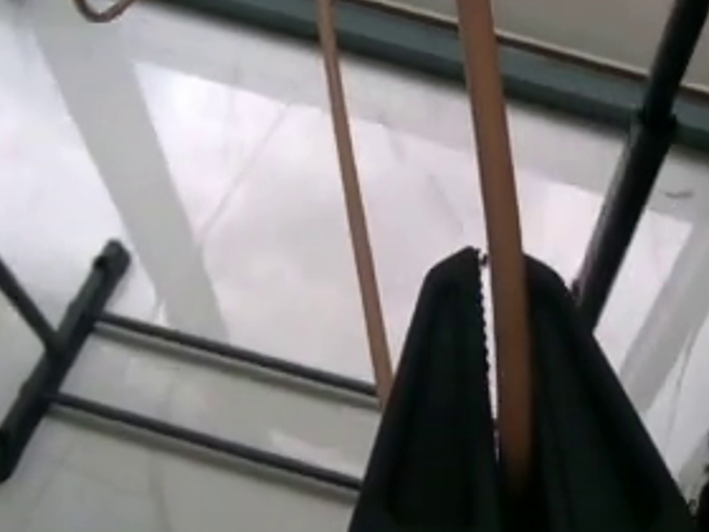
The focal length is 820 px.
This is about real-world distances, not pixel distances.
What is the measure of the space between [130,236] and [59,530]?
0.475 m

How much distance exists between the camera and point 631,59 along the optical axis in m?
1.408

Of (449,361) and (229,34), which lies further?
(229,34)

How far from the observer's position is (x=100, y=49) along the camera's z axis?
159.6 centimetres

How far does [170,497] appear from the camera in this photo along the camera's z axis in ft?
3.766

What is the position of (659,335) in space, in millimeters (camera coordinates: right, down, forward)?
(472, 107, 1227)

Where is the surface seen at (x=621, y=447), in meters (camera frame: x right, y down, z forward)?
(0.040, 0.027, 0.119)

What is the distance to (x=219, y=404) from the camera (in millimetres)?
1215

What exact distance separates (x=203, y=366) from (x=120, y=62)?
65.4cm

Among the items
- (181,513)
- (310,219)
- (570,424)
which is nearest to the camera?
(570,424)

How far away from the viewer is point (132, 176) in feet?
4.713

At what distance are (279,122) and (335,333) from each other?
428 mm

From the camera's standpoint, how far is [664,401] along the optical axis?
1.175 meters

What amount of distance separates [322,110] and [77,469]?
727 mm

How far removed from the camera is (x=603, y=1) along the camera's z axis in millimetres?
1345

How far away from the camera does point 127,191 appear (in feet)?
4.663

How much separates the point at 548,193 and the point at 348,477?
0.587 metres

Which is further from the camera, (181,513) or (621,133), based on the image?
(621,133)

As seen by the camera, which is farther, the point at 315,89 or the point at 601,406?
the point at 315,89

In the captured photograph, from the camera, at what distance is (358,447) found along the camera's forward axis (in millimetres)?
1164

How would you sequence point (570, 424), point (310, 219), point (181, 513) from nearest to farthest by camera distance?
point (570, 424), point (181, 513), point (310, 219)

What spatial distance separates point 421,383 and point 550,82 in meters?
1.380

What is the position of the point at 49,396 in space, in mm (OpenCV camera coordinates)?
(-436, 189, 1212)
